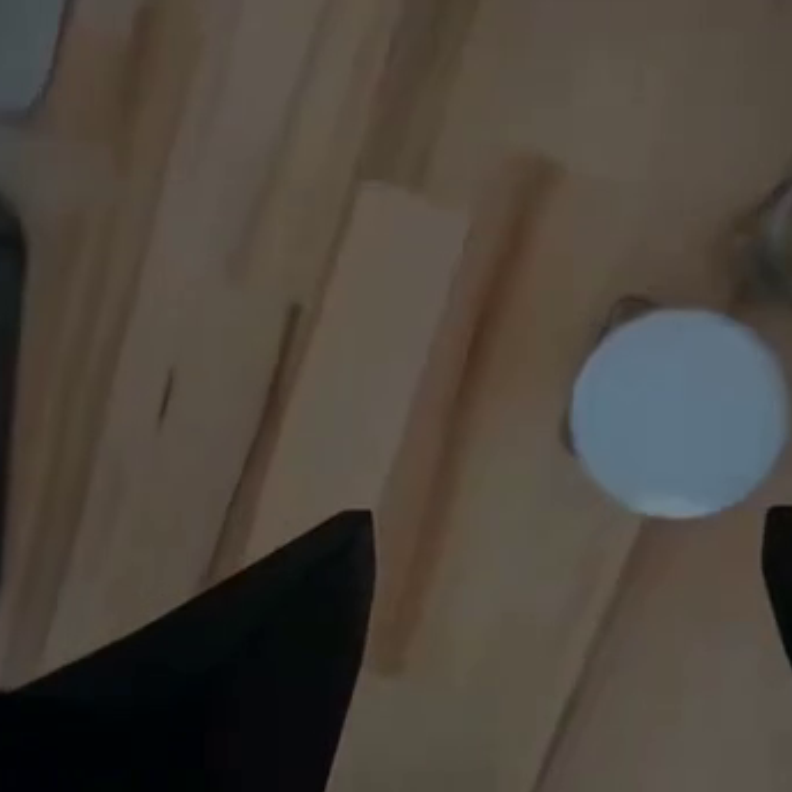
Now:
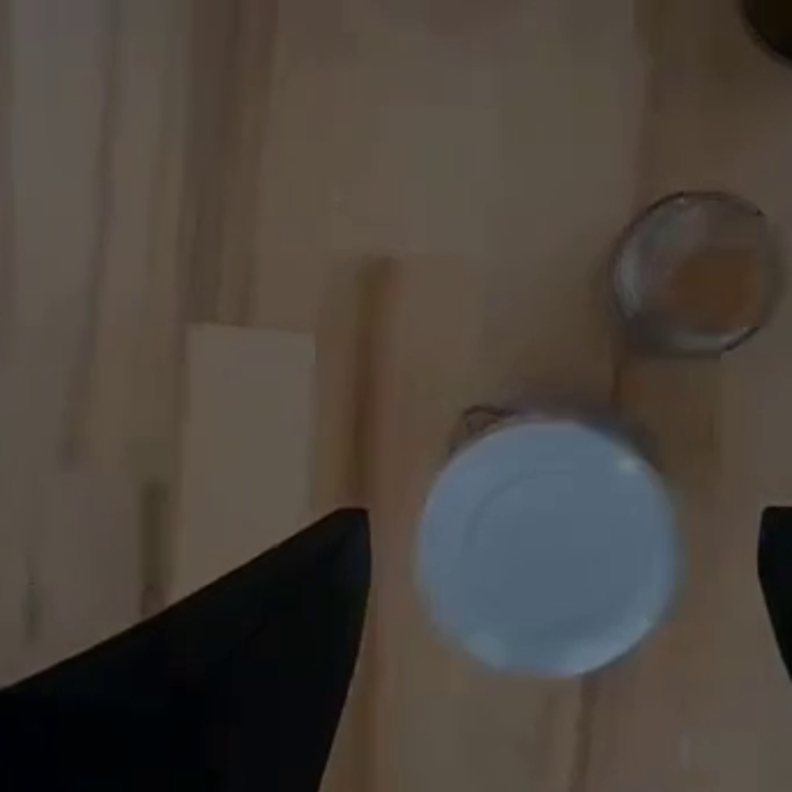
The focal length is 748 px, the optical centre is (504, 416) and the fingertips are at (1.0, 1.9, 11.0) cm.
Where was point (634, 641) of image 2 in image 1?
[723, 504]
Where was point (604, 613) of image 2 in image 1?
[708, 477]
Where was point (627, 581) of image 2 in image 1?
[733, 455]
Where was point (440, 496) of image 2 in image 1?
[597, 362]
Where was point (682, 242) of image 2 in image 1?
out of view
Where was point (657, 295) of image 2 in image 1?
out of view
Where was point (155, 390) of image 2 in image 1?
[319, 230]
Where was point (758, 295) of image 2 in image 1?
out of view
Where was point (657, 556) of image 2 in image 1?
[764, 441]
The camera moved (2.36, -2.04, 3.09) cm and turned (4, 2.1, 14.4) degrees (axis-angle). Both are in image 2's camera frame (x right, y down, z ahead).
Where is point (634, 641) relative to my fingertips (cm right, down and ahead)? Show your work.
Same point in image 1: (723, 504)
Lens distortion: small
With the camera's turn undone = (723, 504) rotated by (-4, -2.1, -14.4) degrees = (717, 502)
Parallax in y = 502 - 641 = -139 px
Pixels from centre = 502 - 416 = 86 px
Depth = (focal length * move down - pixels from centre * move ahead) / parallax = (748 * (-2.04) - 86 * 3.09) / (-139) = (-1525.92 - 265.74) / (-139) = -1791.66 / (-139) = 12.9 cm
Right of the camera = (x - centre x) * depth / focal length = (634 - 504) * 12.9 / 748 = 2.2 cm
Down from the camera = (y - centre y) * depth / focal length = (641 - 416) * 12.9 / 748 = 3.9 cm
Offset = (right, down, depth) - fingertips = (2.2, 3.9, 12.9) - (1.0, 1.9, 11.0) = (1.2, 2.0, 1.9) cm
Would closing now pinch that exact spot? no
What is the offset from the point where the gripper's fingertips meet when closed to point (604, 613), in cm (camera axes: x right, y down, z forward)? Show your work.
Same point in image 1: (708, 477)
Lens distortion: small
With the camera's turn undone = (708, 477) rotated by (-4, -2.1, -14.4) degrees = (695, 479)
Parallax in y = 479 - 613 = -134 px
Pixels from centre = 479 - 416 = 63 px
Depth = (focal length * move down - pixels from centre * move ahead) / parallax = (748 * (-2.04) - 63 * 3.09) / (-134) = (-1525.92 - 194.67) / (-134) = -1720.59 / (-134) = 12.8 cm
Right of the camera = (x - centre x) * depth / focal length = (604 - 504) * 12.8 / 748 = 1.7 cm
Down from the camera = (y - centre y) * depth / focal length = (613 - 416) * 12.8 / 748 = 3.4 cm
Offset = (right, down, depth) - fingertips = (1.7, 3.4, 12.8) - (1.0, 1.9, 11.0) = (0.7, 1.5, 1.8) cm
Would closing now pinch that exact spot? no
